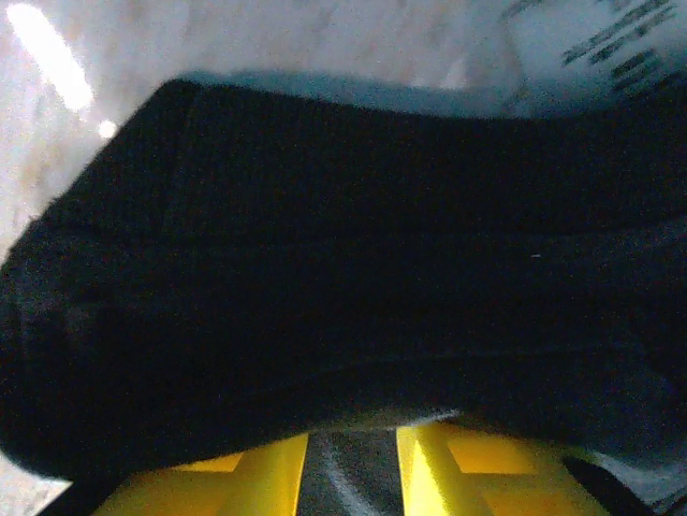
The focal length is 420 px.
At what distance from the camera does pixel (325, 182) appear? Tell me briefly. 6.9 cm.
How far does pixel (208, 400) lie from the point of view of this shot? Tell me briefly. 6.6 cm from the camera.
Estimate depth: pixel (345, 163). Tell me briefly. The camera is 6.9 cm from pixel (345, 163).
